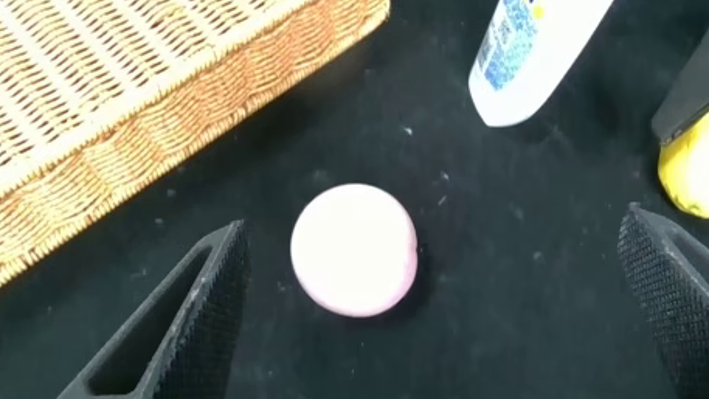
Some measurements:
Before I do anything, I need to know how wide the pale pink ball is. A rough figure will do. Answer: 6 cm
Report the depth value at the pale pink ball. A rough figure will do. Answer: 25 cm
